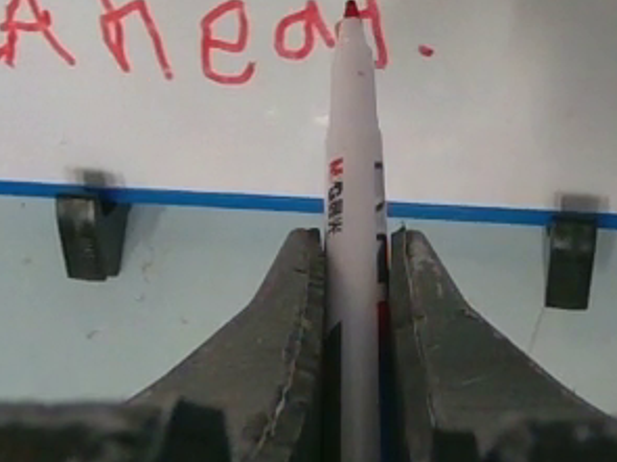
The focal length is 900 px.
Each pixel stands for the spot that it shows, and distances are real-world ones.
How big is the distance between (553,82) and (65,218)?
0.152 meters

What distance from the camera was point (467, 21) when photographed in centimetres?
22.9

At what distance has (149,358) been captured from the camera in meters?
0.298

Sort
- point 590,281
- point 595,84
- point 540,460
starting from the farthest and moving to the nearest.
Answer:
point 590,281 → point 595,84 → point 540,460

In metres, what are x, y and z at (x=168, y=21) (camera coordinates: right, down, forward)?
(-0.038, -0.058, 0.247)

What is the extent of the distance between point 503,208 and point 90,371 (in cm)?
14.2

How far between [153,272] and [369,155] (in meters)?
0.175

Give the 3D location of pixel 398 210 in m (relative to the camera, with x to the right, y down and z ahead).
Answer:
(0.028, -0.007, 0.271)

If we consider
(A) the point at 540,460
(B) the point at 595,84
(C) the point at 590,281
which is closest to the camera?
(A) the point at 540,460

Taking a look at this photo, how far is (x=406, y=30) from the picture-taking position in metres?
0.235

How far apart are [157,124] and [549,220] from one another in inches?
4.70

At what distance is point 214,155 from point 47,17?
0.062 metres

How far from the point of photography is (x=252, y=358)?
9.3 cm

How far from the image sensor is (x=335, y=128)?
0.148m

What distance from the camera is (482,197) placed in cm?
26.4

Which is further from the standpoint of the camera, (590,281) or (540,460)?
(590,281)

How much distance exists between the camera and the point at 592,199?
25.6 centimetres

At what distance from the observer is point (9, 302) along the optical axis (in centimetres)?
31.1

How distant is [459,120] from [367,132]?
0.109m

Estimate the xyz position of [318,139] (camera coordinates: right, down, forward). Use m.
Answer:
(0.003, -0.027, 0.262)

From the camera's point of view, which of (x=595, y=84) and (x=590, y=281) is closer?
(x=595, y=84)

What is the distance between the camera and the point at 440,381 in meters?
0.086
